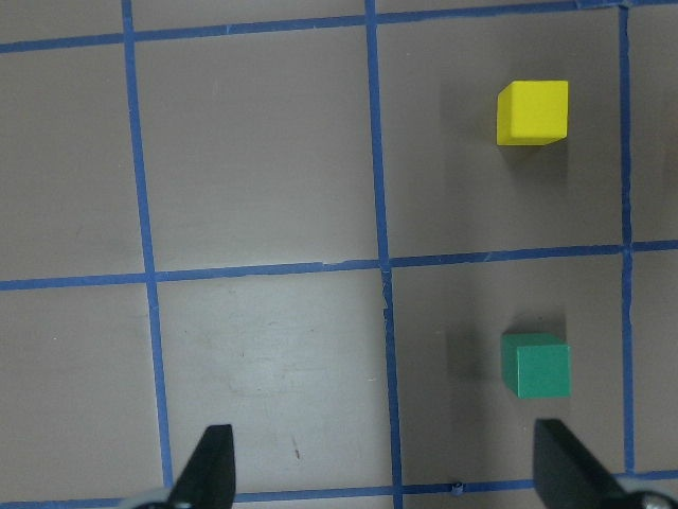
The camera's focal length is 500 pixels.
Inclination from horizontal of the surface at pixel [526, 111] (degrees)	2
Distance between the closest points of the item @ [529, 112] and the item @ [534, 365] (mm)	178
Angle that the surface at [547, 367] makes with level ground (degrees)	5
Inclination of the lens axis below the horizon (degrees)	83
